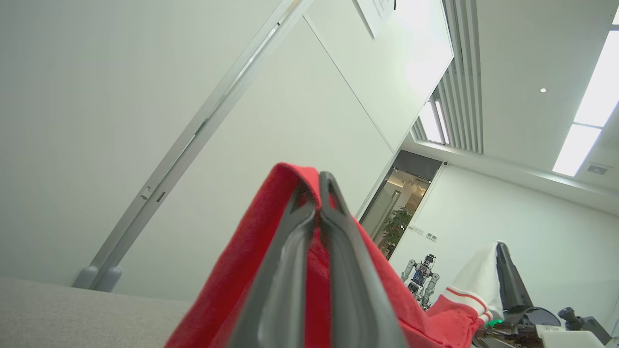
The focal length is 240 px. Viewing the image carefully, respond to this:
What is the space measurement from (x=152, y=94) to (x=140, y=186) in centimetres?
24.3

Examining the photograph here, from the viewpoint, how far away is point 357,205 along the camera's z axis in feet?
4.15

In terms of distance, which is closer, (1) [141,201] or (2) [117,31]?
(2) [117,31]

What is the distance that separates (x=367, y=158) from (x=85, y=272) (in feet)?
3.75

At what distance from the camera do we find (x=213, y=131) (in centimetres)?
70.0

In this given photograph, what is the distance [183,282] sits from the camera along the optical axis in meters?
0.76

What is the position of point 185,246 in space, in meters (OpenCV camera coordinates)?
(-0.384, 0.245, 0.735)

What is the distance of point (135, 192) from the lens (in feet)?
2.00

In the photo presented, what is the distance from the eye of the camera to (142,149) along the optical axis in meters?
0.60

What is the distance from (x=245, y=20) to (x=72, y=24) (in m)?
0.40

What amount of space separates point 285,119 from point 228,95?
0.740ft

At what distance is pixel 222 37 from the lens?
65.3cm

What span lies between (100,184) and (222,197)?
12.42 inches

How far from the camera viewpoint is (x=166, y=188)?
2.160 ft

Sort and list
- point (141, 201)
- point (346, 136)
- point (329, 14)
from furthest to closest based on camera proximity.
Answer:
point (346, 136) → point (329, 14) → point (141, 201)

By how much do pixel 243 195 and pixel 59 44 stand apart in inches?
23.02

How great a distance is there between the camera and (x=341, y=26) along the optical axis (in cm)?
87.2

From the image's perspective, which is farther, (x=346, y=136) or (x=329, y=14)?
(x=346, y=136)

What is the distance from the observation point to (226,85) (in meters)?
0.69

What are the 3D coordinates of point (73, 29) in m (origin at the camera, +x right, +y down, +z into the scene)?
(-0.486, -0.288, 0.457)

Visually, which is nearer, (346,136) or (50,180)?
(50,180)

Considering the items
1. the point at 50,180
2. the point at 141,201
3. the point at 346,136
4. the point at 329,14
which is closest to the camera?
the point at 50,180

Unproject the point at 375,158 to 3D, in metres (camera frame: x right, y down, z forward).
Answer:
(0.356, -0.055, 1.279)
